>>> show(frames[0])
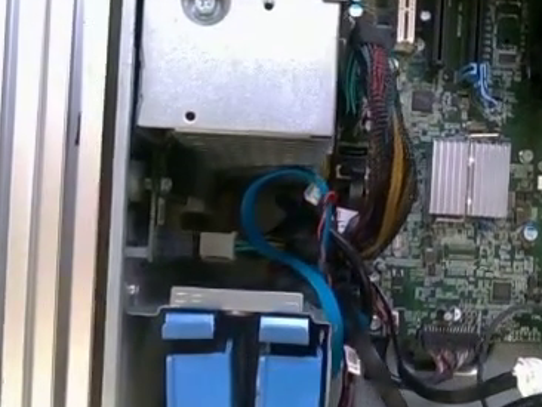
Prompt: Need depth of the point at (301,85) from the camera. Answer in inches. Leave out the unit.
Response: 7.4

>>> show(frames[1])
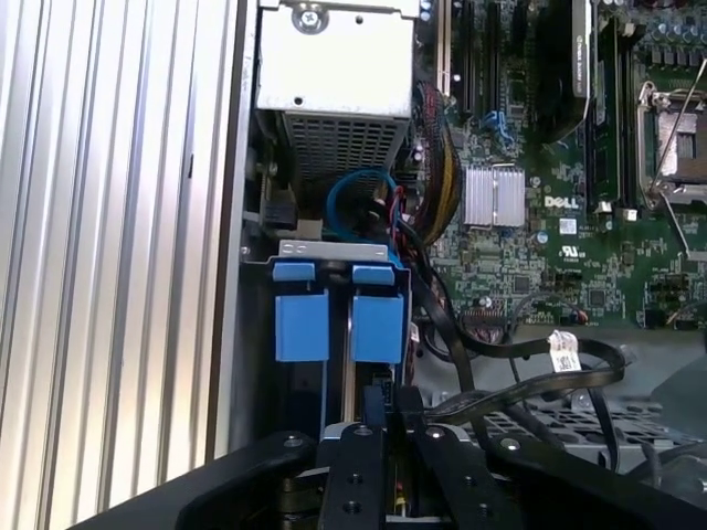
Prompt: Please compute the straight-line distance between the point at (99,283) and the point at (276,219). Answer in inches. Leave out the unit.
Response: 8.2

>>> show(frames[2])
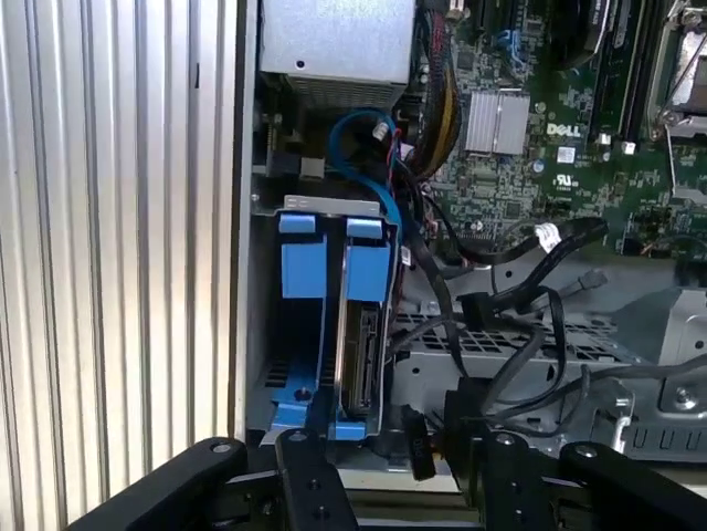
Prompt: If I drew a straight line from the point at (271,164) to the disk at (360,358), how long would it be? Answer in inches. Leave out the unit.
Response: 4.2

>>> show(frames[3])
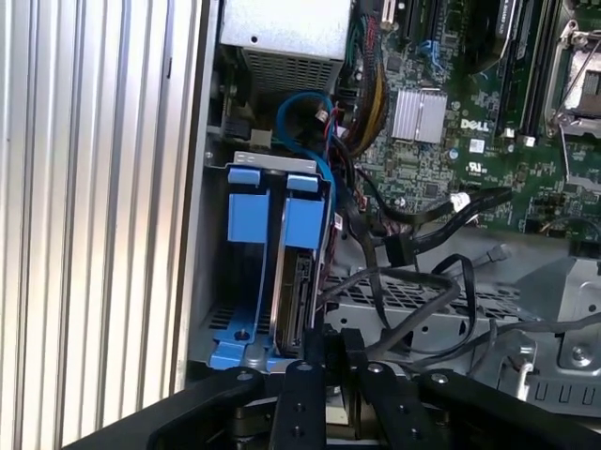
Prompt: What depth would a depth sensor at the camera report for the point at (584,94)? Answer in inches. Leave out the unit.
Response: 13.0

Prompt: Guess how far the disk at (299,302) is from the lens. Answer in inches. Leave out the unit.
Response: 8.4

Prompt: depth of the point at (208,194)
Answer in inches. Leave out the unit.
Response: 8.0

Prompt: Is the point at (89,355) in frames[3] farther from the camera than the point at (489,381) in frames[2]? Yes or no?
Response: Yes.

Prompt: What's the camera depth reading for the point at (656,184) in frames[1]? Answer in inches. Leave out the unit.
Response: 12.8

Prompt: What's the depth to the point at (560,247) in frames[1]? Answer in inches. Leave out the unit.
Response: 12.7

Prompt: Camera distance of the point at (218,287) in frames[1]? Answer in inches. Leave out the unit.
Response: 6.4

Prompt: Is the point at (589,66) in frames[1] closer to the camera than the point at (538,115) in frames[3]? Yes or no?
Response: Yes.

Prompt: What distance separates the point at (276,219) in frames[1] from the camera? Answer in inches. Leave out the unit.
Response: 7.6

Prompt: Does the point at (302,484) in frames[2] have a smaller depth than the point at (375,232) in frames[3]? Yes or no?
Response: Yes.

